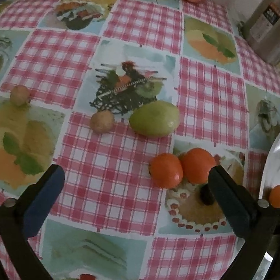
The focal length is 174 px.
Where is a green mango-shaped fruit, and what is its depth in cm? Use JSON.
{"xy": [154, 119], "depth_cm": 16.9}
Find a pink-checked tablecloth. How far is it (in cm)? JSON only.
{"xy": [140, 21], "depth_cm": 25.8}
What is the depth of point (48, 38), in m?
0.22
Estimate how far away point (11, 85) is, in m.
0.19
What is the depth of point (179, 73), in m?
0.23
